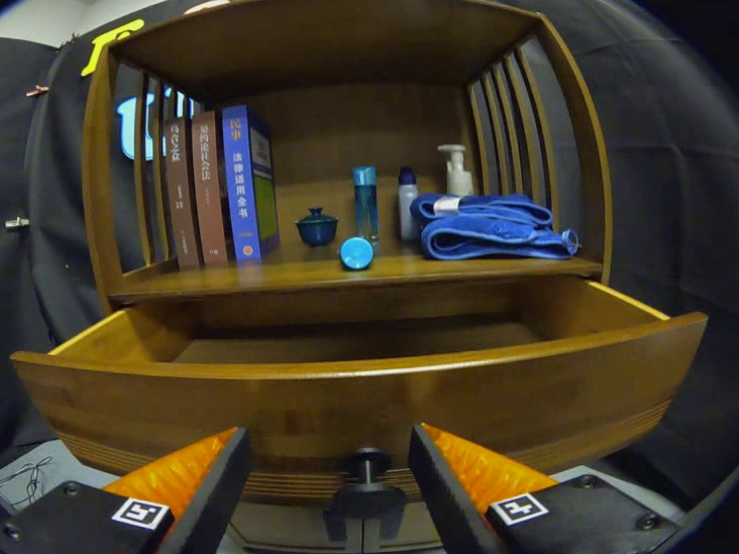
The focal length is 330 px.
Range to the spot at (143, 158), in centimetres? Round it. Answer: Approximately 34 cm.
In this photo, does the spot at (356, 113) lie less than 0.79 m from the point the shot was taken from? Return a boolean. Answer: True
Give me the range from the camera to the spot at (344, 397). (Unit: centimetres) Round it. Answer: Approximately 14 cm.
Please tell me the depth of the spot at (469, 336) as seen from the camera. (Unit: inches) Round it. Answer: Approximately 16 in.
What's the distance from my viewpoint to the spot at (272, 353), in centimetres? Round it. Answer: Approximately 38 cm.
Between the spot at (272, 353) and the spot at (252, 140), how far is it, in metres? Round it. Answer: Approximately 0.36 m.
